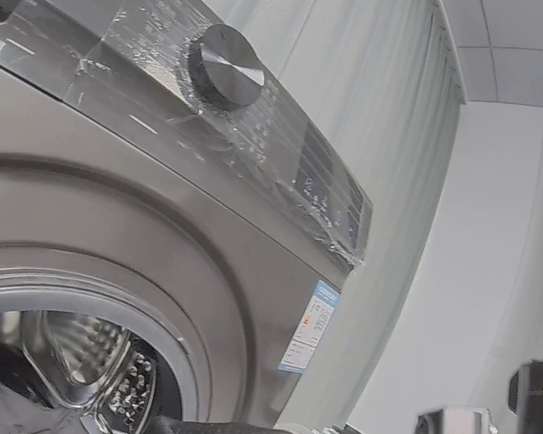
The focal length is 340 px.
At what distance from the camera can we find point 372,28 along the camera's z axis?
4.982 feet

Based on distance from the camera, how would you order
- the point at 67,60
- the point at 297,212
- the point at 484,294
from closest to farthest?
the point at 67,60 < the point at 297,212 < the point at 484,294

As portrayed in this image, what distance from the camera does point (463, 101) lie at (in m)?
2.934

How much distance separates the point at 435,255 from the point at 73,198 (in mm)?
2619

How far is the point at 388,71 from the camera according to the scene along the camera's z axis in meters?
1.679

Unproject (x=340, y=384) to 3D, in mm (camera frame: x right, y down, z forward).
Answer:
(445, 975, 1881)

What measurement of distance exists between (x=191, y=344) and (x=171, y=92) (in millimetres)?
200

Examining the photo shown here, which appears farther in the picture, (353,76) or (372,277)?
(372,277)

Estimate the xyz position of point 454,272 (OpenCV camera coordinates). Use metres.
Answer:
(1.307, 0.349, 2.309)

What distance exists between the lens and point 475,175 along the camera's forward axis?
2.567 metres

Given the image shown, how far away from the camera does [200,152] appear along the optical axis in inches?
9.11

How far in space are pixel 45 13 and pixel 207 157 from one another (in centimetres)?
13.6

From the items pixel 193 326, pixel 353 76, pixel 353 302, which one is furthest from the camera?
pixel 353 302

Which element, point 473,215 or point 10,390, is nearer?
point 10,390

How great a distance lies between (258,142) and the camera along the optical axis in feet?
0.875

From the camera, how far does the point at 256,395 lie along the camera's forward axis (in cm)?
34.0

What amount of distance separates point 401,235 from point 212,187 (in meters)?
2.011

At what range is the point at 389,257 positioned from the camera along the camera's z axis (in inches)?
78.42

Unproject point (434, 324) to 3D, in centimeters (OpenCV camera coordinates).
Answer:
(114.2, 69.0, 220.5)

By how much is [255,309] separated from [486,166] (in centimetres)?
287.7

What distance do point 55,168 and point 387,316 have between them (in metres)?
2.310

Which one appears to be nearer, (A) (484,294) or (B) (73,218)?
(B) (73,218)

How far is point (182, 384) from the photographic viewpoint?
260mm
